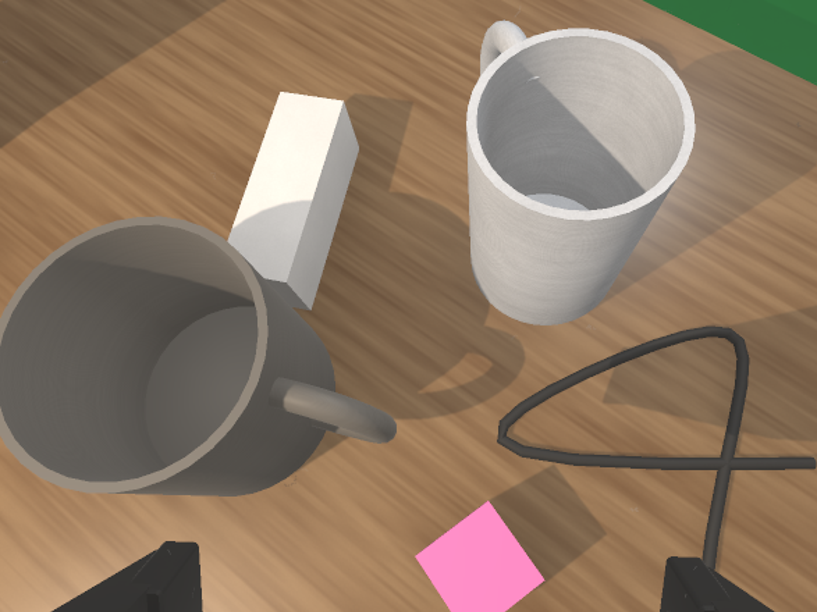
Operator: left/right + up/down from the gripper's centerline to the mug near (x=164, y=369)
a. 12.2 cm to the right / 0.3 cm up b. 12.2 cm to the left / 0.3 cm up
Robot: b
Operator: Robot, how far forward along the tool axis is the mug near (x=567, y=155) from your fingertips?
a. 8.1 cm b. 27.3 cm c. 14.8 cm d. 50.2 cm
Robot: c
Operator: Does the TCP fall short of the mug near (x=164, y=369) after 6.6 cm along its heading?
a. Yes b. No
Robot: a
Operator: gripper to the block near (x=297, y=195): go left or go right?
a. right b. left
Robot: b
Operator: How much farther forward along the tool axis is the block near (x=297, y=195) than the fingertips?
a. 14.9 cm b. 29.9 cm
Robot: a
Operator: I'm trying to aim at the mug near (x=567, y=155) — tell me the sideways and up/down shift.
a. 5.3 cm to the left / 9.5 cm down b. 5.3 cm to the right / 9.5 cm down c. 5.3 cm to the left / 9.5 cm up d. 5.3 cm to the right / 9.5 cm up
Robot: d
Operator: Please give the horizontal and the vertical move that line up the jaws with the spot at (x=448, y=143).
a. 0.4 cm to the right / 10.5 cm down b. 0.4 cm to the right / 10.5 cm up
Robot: b
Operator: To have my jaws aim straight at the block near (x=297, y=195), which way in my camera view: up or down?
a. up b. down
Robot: a
